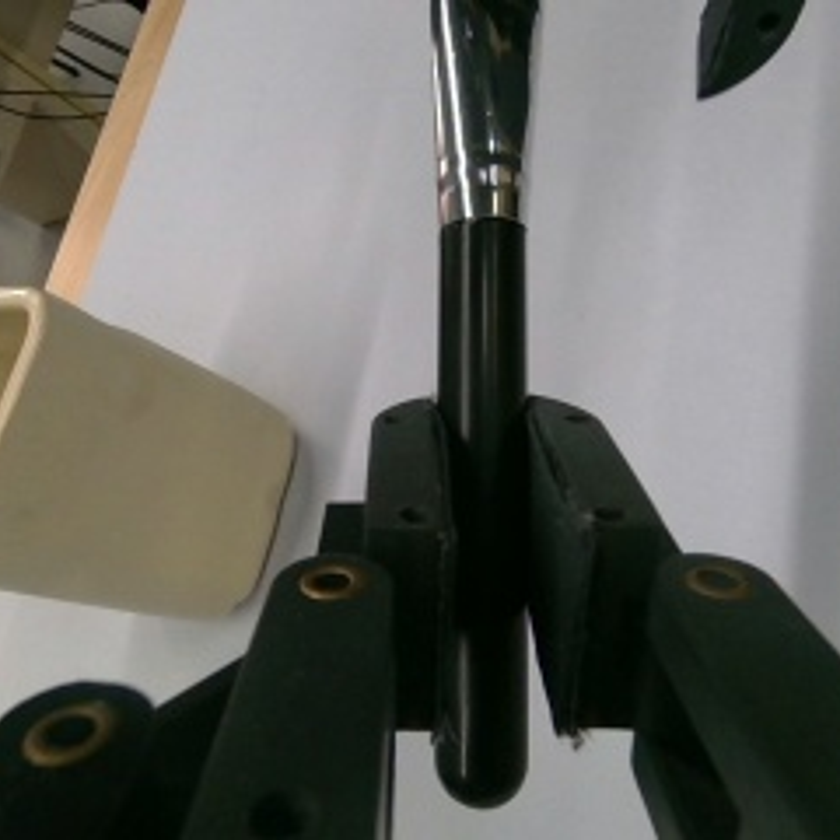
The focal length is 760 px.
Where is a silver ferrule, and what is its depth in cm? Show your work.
Position in the image: (481, 183)
Opposite edges: (439, 112), (526, 112)
Apparent size = 526 - 439 = 87 px
True size ~ 1.1 cm
Distance from the camera = focal length * true size / apparent size = 760 * 1.1 / 87 = 9.6 cm
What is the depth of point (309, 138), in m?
0.343
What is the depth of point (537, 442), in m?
0.095
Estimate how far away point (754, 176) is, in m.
0.212
